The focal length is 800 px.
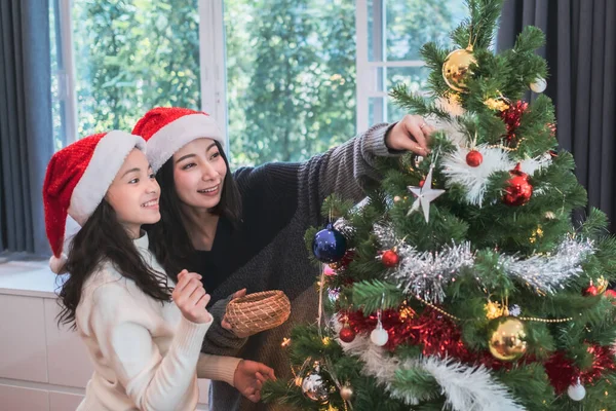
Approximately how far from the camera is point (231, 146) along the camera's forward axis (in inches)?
135

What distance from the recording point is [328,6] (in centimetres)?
317

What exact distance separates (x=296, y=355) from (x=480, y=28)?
2.06 feet

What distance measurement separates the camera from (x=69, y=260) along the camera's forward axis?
1.62 metres

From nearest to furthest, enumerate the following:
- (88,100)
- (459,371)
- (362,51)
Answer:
(459,371)
(362,51)
(88,100)

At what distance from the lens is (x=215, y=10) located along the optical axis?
3.35m

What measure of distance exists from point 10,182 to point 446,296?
9.19 ft

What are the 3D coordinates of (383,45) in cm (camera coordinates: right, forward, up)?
(29, 309, 62)

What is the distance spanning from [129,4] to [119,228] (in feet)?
7.00

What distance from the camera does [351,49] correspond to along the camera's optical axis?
316 centimetres

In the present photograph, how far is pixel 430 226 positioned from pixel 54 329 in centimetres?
234

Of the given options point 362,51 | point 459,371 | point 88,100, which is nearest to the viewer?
point 459,371

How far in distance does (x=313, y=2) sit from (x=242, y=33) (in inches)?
13.4

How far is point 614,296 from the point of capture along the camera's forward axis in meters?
1.33

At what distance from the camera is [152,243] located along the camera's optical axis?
1.76 m

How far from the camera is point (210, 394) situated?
6.56 ft

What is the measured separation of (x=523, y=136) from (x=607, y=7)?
142 centimetres

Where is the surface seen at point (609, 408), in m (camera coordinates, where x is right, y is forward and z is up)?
(0.47, 1.25, -0.32)

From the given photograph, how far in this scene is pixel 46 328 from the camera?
10.4 ft

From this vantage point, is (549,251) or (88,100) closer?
(549,251)

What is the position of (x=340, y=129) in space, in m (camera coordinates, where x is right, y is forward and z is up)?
(0.13, 3.23, 0.30)

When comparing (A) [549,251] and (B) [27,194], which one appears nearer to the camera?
(A) [549,251]
